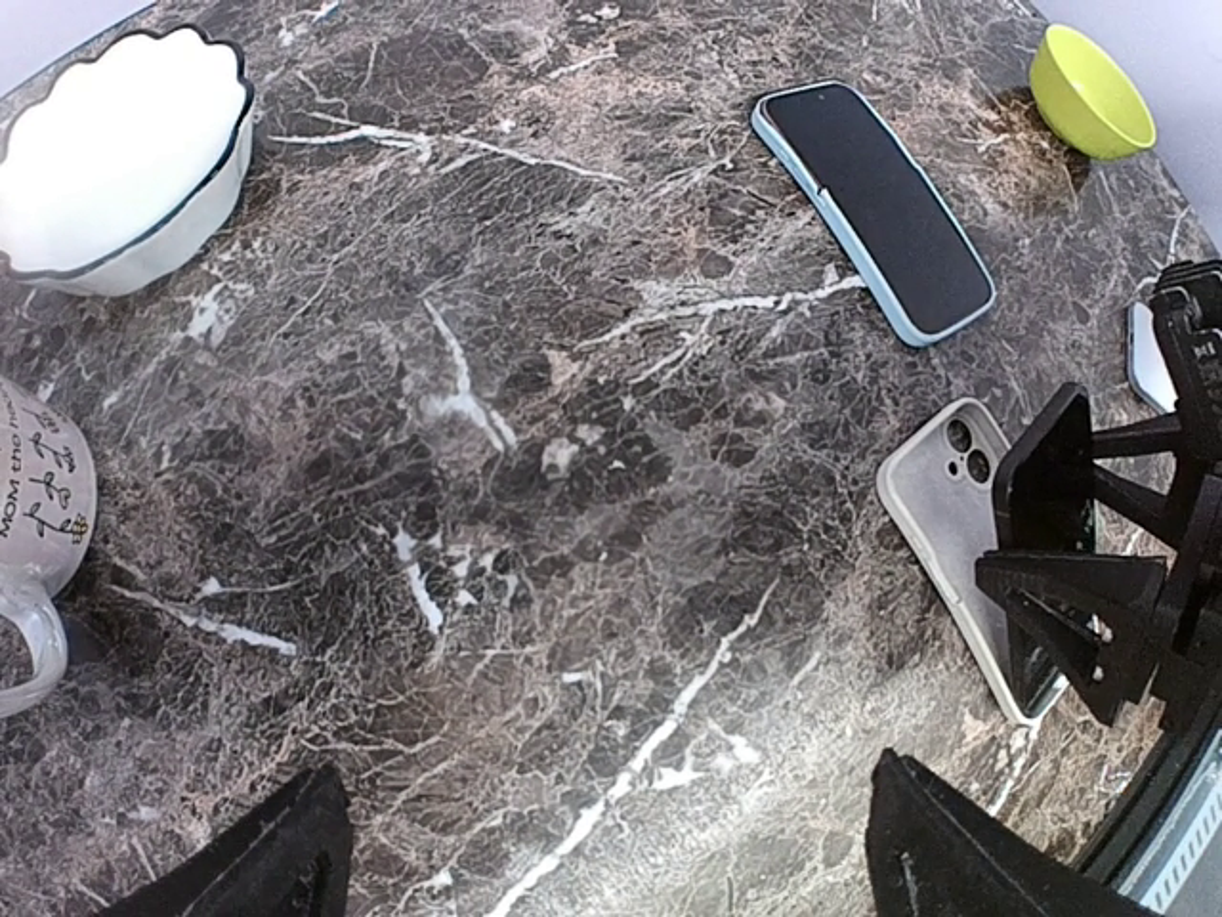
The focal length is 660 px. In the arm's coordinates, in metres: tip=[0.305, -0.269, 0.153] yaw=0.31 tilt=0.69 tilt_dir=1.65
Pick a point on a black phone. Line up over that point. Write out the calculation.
Black phone: pixel (1045, 472)
Spot straight below the gripper: (537, 705)
Offset right in the image ≈ 0.181 m
Offset up in the image ≈ 0.073 m
Image right, in the arm's axes = (cos(yaw), sin(yaw)) = (cos(0.31), sin(0.31)) = (0.952, 0.305)
Image up, in the arm's axes = (-sin(yaw), cos(yaw)) = (-0.305, 0.952)
Move = offset right * image right + offset up * image up = 0.181 * (0.952, 0.305) + 0.073 * (-0.305, 0.952) = (0.150, 0.125) m
New position = tip + move = (0.305, -0.269) + (0.150, 0.125) = (0.455, -0.144) m
Distance to move = sqrt(0.150^2 + 0.125^2) = 0.195 m
Already lined up (within 0.02 m)? 0.195 >= 0.02, so no
